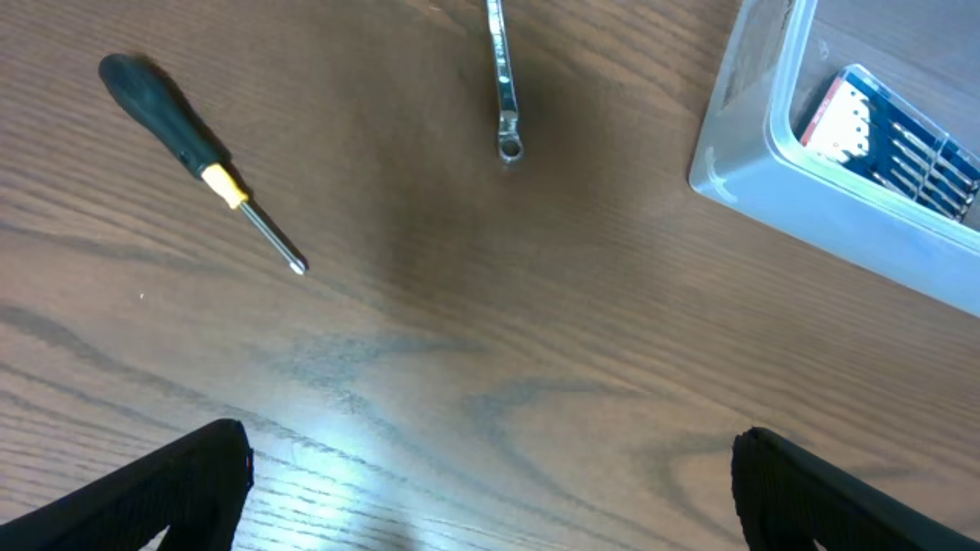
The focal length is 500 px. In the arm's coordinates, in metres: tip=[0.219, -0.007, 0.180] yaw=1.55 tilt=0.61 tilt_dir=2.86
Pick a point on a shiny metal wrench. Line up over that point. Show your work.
Shiny metal wrench: pixel (509, 138)
Spot straight below the gripper: (430, 376)
Error right in the image: about 0.042 m
Error up in the image: about 0.141 m
Image right, in the arm's axes = (cos(yaw), sin(yaw)) = (cos(1.55), sin(1.55)) = (0.021, 1.000)
Image up, in the arm's axes = (-sin(yaw), cos(yaw)) = (-1.000, 0.021)
Move = error right * image right + error up * image up = 0.042 * (0.021, 1.000) + 0.141 * (-1.000, 0.021) = (-0.140, 0.045) m
Goal = tip + move = (0.219, -0.007) + (-0.140, 0.045) = (0.079, 0.038) m
Length of the move = sqrt((-0.140)^2 + 0.045^2) = 0.147 m
Lined up before the move (within 0.02 m)? 0.147 >= 0.02, so no
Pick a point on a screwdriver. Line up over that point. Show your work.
Screwdriver: pixel (138, 86)
Spot straight below the gripper: (430, 376)
Error right in the image: about -0.156 m
Error up in the image: about 0.150 m
Image right, in the arm's axes = (cos(yaw), sin(yaw)) = (cos(1.55), sin(1.55)) = (0.021, 1.000)
Image up, in the arm's axes = (-sin(yaw), cos(yaw)) = (-1.000, 0.021)
Move = error right * image right + error up * image up = -0.156 * (0.021, 1.000) + 0.150 * (-1.000, 0.021) = (-0.153, -0.153) m
Goal = tip + move = (0.219, -0.007) + (-0.153, -0.153) = (0.066, -0.160) m
Length of the move = sqrt((-0.153)^2 + (-0.153)^2) = 0.216 m
Lined up before the move (within 0.02 m)? 0.216 >= 0.02, so no
